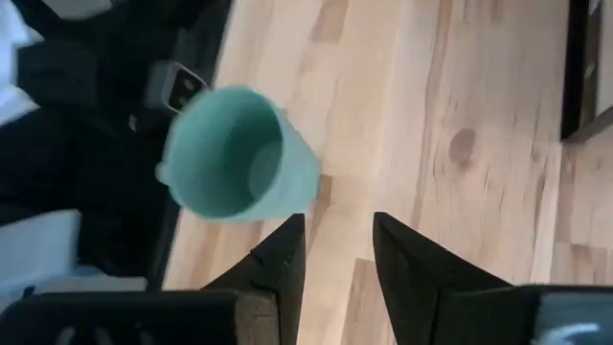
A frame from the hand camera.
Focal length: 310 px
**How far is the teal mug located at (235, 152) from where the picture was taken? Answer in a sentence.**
In camera coordinates, the teal mug located at (235, 152) has a depth of 26.4 cm.

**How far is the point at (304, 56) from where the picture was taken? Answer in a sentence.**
In camera coordinates, the point at (304, 56) has a depth of 30.6 cm.

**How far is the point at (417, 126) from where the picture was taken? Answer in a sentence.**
In camera coordinates, the point at (417, 126) has a depth of 25.9 cm.

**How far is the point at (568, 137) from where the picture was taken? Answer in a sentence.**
In camera coordinates, the point at (568, 137) has a depth of 22.1 cm.

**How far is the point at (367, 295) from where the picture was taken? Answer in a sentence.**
In camera coordinates, the point at (367, 295) has a depth of 24.6 cm.

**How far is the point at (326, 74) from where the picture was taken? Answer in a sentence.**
In camera coordinates, the point at (326, 74) has a depth of 29.4 cm.

